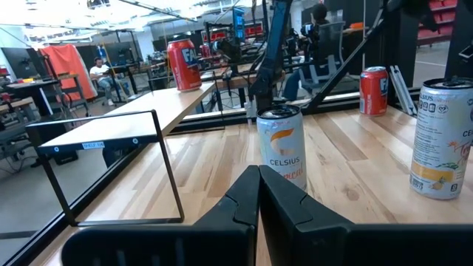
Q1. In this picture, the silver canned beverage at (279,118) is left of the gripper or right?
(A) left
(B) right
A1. B

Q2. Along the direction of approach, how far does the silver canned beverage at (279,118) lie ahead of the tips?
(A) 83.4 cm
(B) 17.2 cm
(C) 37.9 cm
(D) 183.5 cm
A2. B

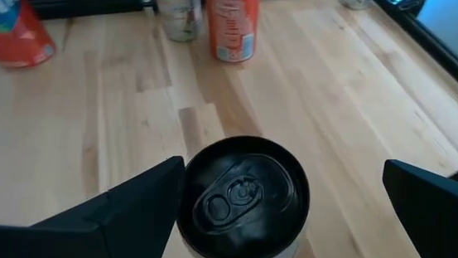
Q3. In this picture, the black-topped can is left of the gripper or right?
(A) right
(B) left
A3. B

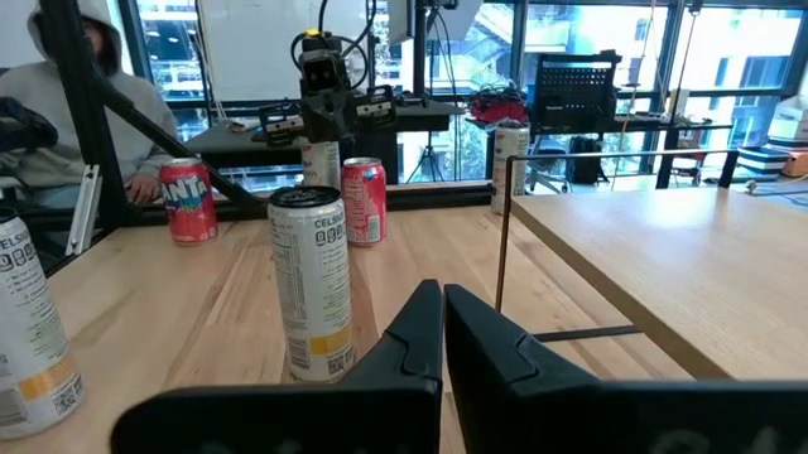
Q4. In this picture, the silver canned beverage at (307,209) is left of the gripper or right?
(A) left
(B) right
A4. A

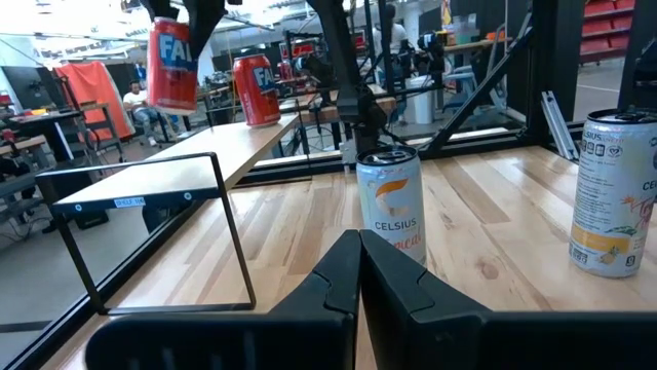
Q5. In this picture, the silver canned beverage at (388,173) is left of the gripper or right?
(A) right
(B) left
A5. A

